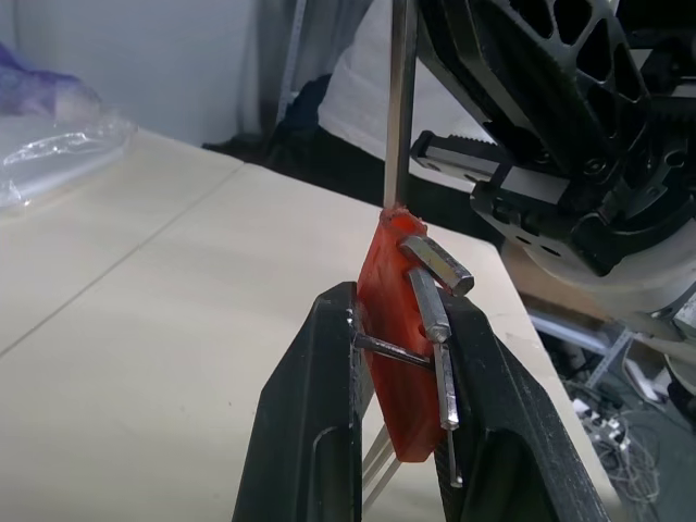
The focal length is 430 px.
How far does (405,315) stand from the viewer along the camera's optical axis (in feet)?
0.26

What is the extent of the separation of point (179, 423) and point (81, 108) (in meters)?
0.38

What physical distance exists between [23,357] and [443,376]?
0.27m

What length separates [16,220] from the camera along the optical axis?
1.126 feet

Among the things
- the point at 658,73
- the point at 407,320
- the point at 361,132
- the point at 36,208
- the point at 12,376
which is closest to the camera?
the point at 407,320

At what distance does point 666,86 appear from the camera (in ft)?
0.33

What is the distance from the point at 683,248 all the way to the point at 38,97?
21.70 inches

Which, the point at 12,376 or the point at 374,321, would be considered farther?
the point at 12,376

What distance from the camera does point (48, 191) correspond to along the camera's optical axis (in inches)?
14.48

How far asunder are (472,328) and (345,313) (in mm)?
22

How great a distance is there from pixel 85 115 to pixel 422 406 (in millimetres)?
502

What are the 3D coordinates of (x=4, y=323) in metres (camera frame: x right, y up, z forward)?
(-0.210, -0.037, 0.260)

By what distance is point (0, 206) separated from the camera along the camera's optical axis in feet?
1.08

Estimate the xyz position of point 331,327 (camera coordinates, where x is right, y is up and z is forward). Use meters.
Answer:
(-0.003, -0.011, 0.073)

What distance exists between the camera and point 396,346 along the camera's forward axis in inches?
2.87

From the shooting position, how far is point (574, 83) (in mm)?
82

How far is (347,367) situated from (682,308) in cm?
12.8

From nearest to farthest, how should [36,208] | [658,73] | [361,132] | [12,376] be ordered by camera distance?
[658,73] < [12,376] < [36,208] < [361,132]

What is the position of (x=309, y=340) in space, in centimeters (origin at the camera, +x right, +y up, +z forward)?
(-0.6, -1.3, 7.0)

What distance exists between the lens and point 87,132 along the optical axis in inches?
16.57

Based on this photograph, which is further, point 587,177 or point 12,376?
point 12,376

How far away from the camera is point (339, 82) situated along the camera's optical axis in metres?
0.71

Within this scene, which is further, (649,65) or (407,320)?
(649,65)
